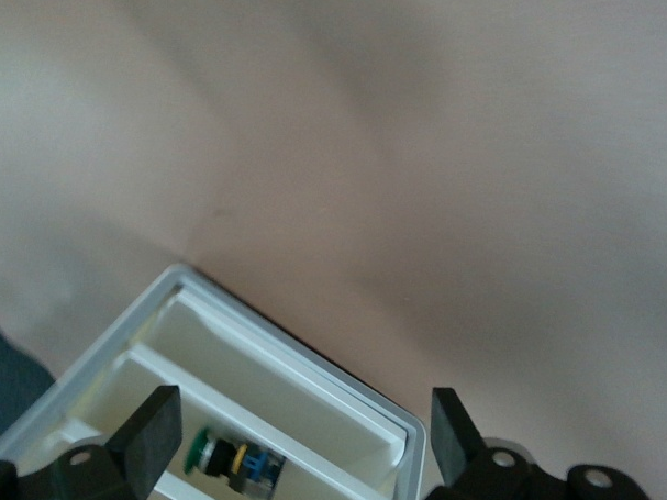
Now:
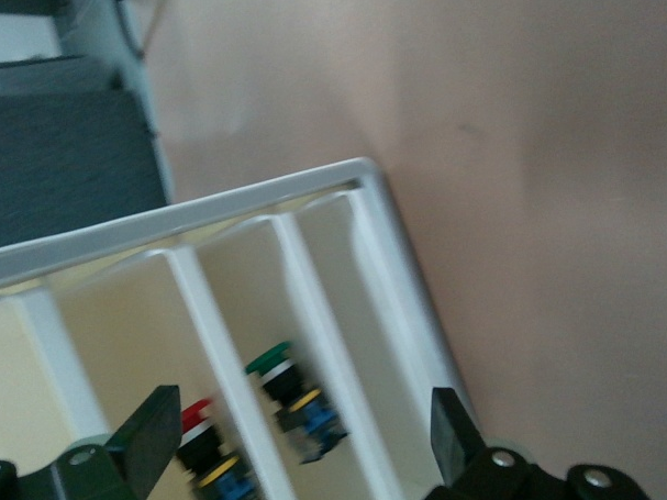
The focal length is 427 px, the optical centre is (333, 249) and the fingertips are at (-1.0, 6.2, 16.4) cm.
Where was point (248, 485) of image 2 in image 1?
out of view
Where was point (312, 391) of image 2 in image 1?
[240, 448]
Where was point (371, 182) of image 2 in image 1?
[188, 279]
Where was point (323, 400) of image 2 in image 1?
[254, 447]
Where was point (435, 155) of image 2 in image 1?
[215, 238]
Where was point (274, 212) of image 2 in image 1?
[128, 349]
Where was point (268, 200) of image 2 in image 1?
[124, 338]
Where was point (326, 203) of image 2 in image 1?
[166, 314]
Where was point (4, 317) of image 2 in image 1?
out of view
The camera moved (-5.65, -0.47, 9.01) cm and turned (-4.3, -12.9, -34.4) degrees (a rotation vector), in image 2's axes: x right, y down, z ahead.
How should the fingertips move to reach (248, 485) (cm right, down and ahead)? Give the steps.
Match in image 1: out of view, so can't triangulate
Depth ≈ 24.7 cm
Right of the camera = (x - centre x) · depth / focal length = (248 - 333) · 24.7 / 427 = -4.9 cm
Down from the camera = (y - centre y) · depth / focal length = (485 - 249) · 24.7 / 427 = 13.7 cm
From the fingertips = (right, down, depth) - fingertips = (-4.9, 13.7, 24.7) - (-1.0, 6.2, 16.4) = (-3.9, 7.5, 8.3) cm
Between the fingers? no
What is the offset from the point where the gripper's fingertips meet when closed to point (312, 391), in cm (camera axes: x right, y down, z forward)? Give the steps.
Match in image 1: (240, 448)
Lens distortion: small
With the camera's turn undone = (240, 448) rotated by (4.3, 12.9, 34.4) degrees = (254, 350)
Shift in x = 254 - 312 = -58 px
Pixels from centre = 254 - 333 = -79 px
Depth = (focal length · move right - pixels from centre · move ahead) / shift = (427 · (-5.65) - (-79) · 9.01) / (-58) = (-2412.55 - (-711.79)) / (-58) = -1700.76 / (-58) = 29.3 cm
Right of the camera = (x - centre x) · depth / focal length = (312 - 333) · 29.3 / 427 = -1.4 cm
Down from the camera = (y - centre y) · depth / focal length = (391 - 249) · 29.3 / 427 = 9.7 cm
From the fingertips = (right, down, depth) - fingertips = (-1.4, 9.7, 29.3) - (-1.0, 6.2, 16.4) = (-0.4, 3.5, 12.9) cm
Between the fingers? no
